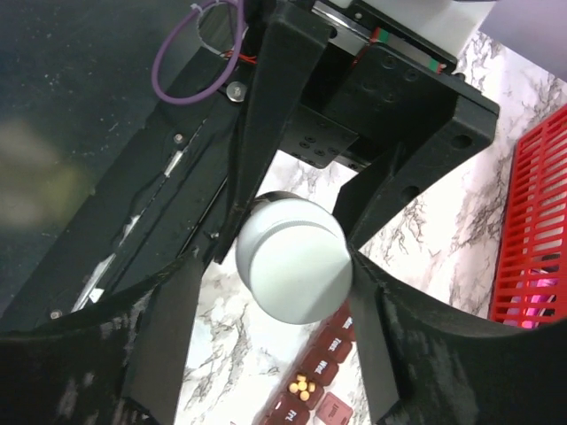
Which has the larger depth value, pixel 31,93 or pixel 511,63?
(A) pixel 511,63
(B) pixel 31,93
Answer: A
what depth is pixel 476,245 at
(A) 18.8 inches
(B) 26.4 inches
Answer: A
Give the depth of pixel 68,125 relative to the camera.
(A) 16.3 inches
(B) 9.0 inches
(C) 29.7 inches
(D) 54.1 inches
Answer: A
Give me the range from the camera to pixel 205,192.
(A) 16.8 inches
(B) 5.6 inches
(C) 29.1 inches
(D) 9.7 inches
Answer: A
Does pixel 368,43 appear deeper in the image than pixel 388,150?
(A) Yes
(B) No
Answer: B
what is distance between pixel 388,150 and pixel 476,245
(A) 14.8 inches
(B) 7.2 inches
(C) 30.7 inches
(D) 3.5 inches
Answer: A
